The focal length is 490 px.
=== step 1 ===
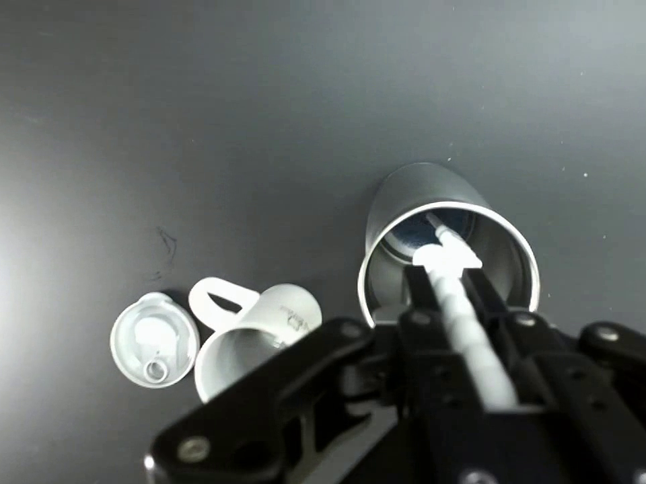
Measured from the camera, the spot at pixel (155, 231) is 49.6 cm away.
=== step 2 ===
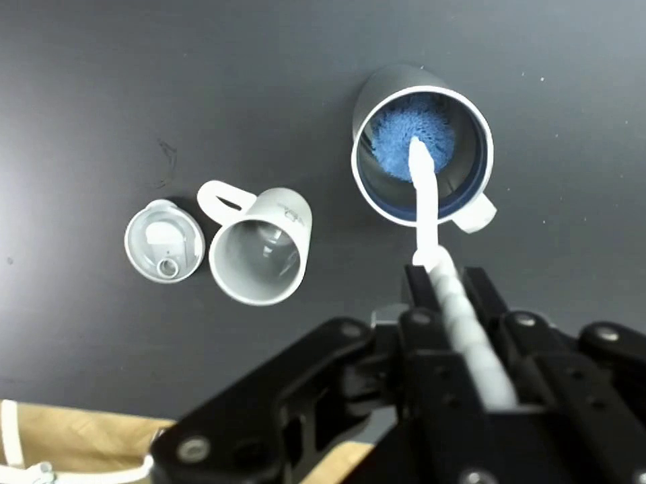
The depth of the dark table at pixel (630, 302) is 56.4 cm.
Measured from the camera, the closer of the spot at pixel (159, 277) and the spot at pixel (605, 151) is the spot at pixel (605, 151).
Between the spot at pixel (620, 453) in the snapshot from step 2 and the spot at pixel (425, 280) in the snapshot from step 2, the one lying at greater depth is the spot at pixel (425, 280) in the snapshot from step 2.
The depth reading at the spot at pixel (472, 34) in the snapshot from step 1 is 41.6 cm.
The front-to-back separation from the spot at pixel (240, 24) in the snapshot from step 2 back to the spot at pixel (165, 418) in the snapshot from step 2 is 18.9 cm.
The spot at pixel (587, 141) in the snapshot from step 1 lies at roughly 42.1 cm from the camera.
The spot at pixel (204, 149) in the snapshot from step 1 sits 47.1 cm from the camera.
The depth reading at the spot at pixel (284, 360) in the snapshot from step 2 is 10.9 cm.
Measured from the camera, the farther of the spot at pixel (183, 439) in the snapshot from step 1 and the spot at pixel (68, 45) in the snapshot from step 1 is the spot at pixel (68, 45) in the snapshot from step 1.
